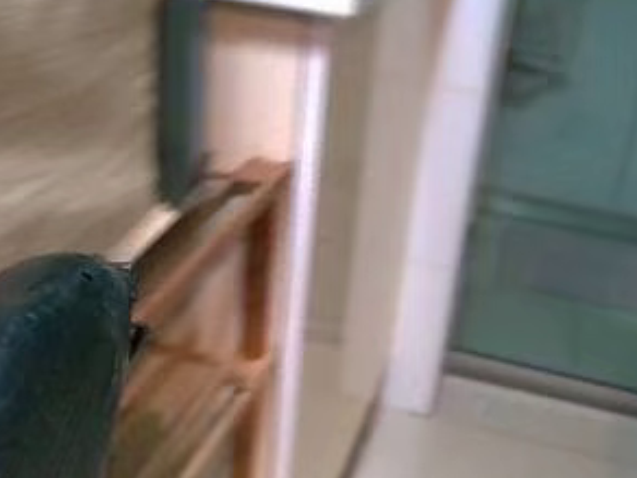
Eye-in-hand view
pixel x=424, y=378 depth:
130.2 cm.
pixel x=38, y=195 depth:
37.7 cm.
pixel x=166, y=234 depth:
59.9 cm.
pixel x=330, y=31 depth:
67.6 cm.
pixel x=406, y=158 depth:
105.6 cm.
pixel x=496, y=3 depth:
105.4 cm.
